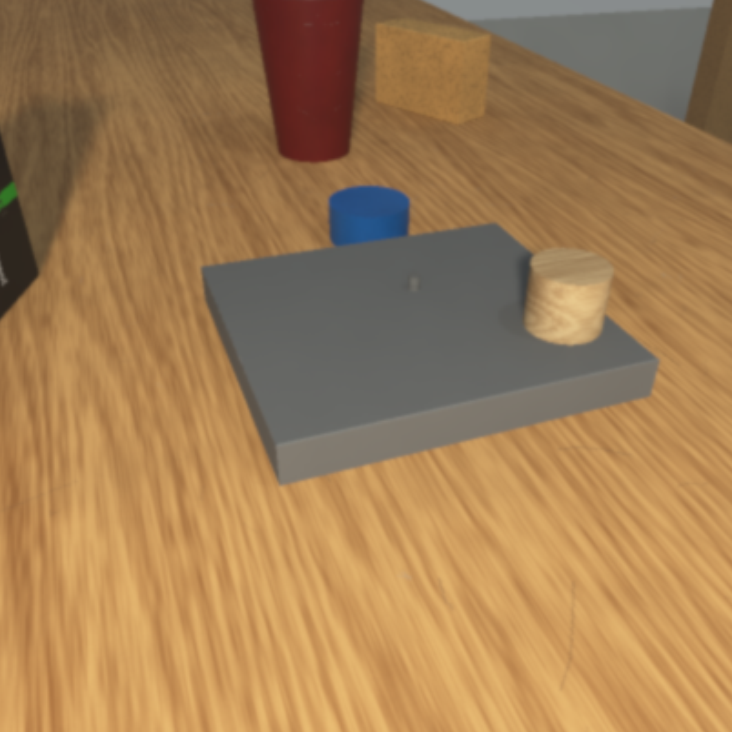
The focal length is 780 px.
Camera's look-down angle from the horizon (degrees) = 34
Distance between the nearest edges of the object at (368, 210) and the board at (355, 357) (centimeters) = 1.9
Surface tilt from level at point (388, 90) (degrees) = 90
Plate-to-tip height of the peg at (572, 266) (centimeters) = 2.5
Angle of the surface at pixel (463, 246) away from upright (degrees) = 90
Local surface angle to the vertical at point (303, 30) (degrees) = 6
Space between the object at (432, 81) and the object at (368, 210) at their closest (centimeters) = 18.2
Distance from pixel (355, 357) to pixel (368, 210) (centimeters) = 13.1
